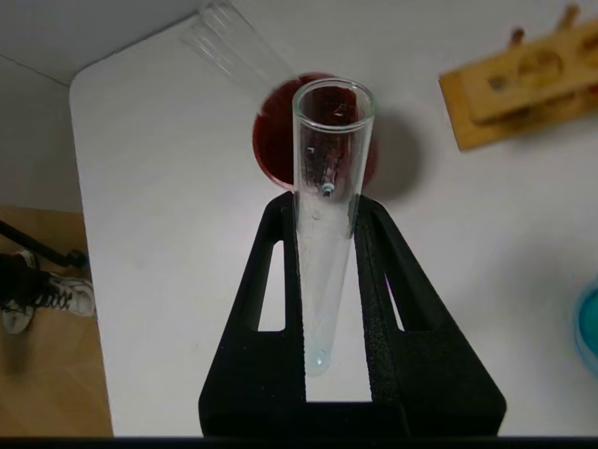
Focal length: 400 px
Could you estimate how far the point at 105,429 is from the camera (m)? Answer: 1.358 m
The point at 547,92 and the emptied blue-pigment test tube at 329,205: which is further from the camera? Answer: the point at 547,92
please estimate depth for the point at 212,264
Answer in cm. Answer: 39.4 cm
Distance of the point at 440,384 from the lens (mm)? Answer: 70 mm
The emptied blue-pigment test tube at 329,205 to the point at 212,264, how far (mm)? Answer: 300 mm
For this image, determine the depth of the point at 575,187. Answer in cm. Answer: 30.3 cm
